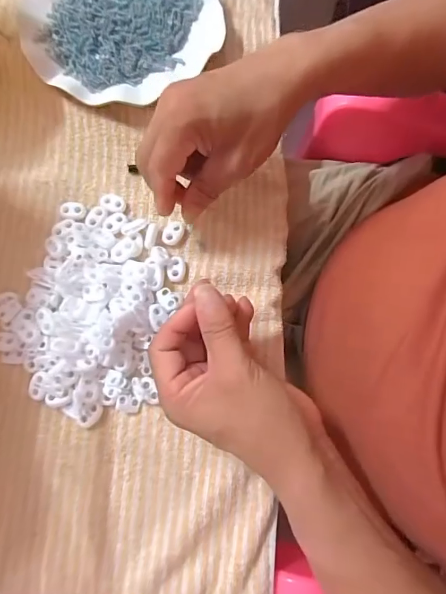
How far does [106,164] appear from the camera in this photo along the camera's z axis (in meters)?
0.371

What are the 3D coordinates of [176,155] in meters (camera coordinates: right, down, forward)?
(-0.031, -0.094, 0.276)

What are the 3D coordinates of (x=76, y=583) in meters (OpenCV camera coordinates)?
(-0.104, 0.203, 0.293)

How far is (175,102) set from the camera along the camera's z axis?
269 millimetres

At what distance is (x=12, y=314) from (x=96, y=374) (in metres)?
0.085

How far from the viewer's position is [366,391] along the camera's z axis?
11.02 inches

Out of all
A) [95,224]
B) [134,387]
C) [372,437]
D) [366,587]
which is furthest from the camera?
[95,224]

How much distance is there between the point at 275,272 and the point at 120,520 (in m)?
0.224

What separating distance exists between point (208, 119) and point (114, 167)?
139mm

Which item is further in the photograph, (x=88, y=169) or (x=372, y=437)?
(x=88, y=169)

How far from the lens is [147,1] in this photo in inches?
15.49

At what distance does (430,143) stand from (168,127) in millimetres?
293

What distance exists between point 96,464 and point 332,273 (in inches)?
9.28

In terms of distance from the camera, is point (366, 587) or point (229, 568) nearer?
point (366, 587)

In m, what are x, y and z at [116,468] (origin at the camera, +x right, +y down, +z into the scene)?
(-0.080, 0.129, 0.313)

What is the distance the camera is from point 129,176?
370mm

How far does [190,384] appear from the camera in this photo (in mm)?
263

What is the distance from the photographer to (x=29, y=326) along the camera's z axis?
317 millimetres

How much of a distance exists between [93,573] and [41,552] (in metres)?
0.040

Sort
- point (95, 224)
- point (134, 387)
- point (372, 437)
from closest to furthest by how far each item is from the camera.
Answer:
point (372, 437) < point (134, 387) < point (95, 224)

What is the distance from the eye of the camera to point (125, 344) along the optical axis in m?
0.321

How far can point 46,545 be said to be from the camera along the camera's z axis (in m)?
0.296

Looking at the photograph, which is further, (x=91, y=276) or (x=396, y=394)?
(x=91, y=276)
